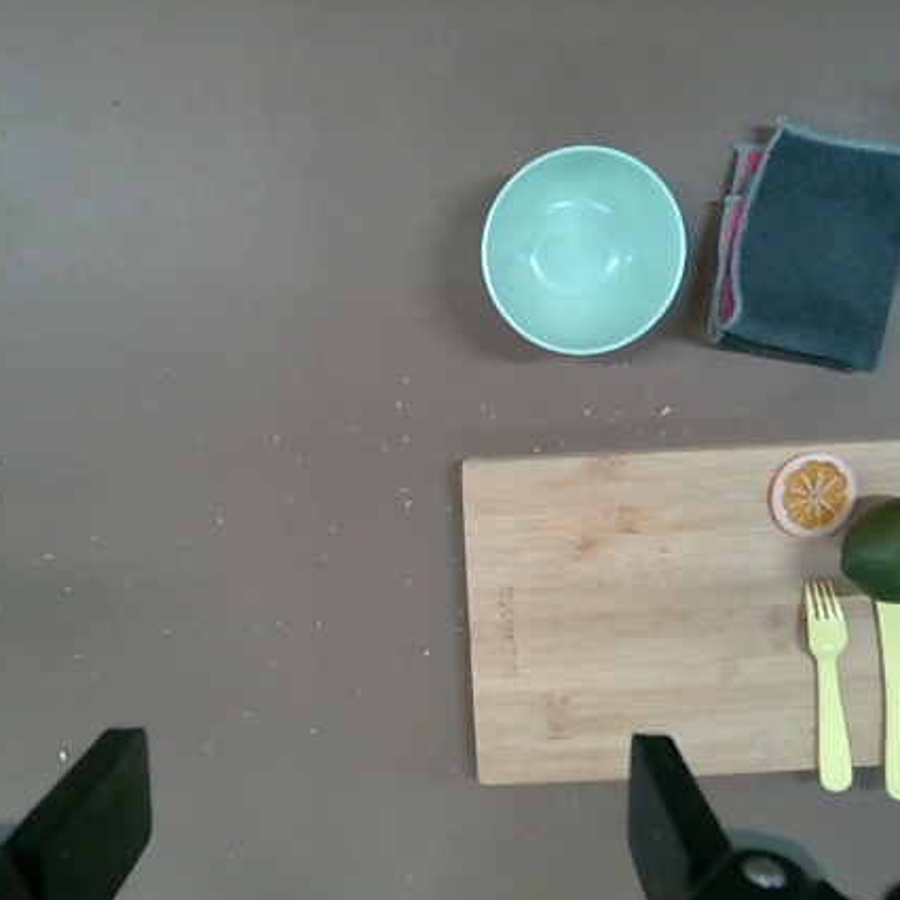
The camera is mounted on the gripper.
Q1. Find the gripper-frame vertical offset from the pointing axis to the mint bowl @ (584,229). I need it in centimetres. Roughly is fine.
A1. Up: 16 centimetres

Q2. In the approach direction, what's the distance between the fingertips and the cutting board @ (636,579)? I need it in centimetres. Roughly is fine.
A2. 39 centimetres

Q3. can u tell if the mint bowl is left or right of gripper
A3. Right

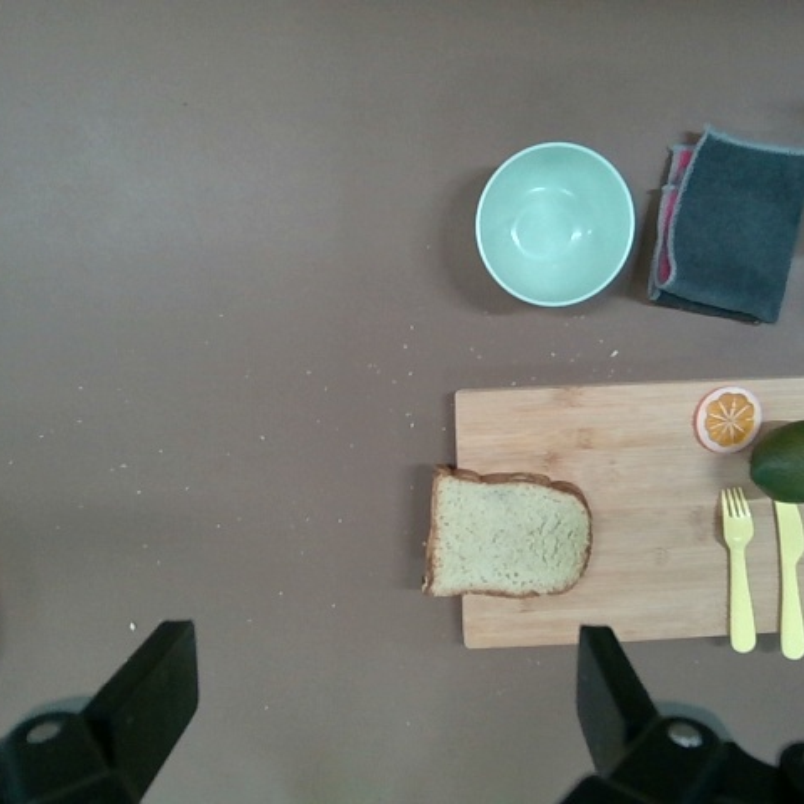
Q4. In the approach direction, what's the distance between the fingertips and the slice @ (511,535)? I need it in centimetres. Roughly is fine.
A4. 38 centimetres

Q5. can u tell if the cutting board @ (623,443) is left or right of gripper
A5. Right

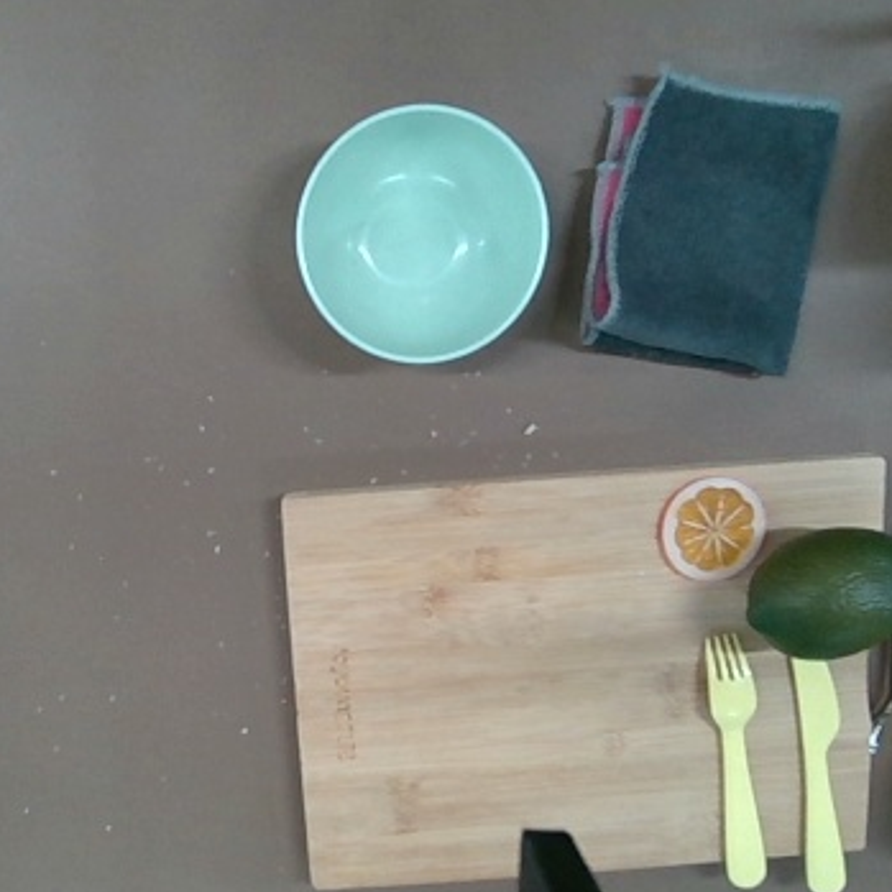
Q6. In the approach direction, what's the distance between the fingertips and the mint bowl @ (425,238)? I need it in centimetres. Roughly is fine.
A6. 36 centimetres

Q7. can u tell if the mint bowl is left or right of gripper
A7. Right

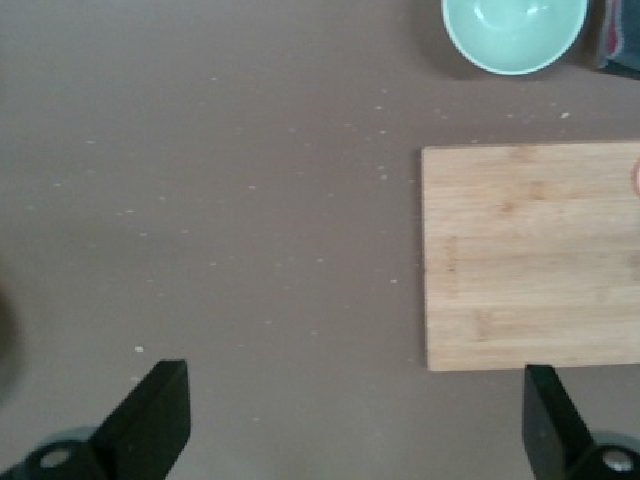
Q8. In the approach direction, what's the distance between the fingertips and the cutting board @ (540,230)? I need it in centimetres. Roughly is fine.
A8. 39 centimetres

Q9. can u tell if the cutting board is left or right of gripper
A9. Right

